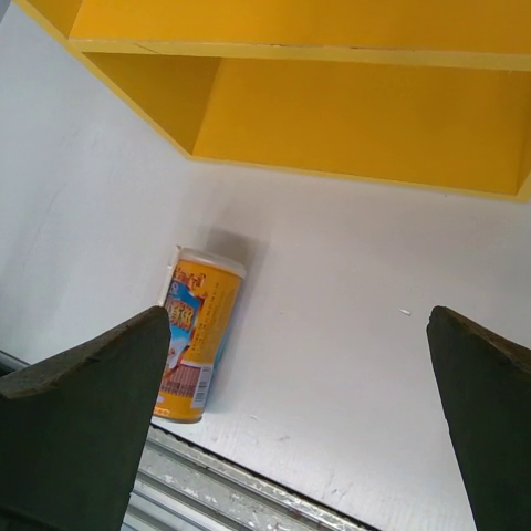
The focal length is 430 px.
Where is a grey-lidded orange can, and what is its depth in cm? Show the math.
Position in the image: (205, 284)
Edges: (164, 417), (214, 255)
Apparent span = √((214 - 164)² + (417 - 255)²) = 170 px
True span ≈ 14.1 cm
Depth = focal length · true span / apparent span = 430 · 14.1 / 170 = 35.7 cm
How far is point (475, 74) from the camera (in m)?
0.406
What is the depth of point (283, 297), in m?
0.415
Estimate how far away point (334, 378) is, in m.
0.386
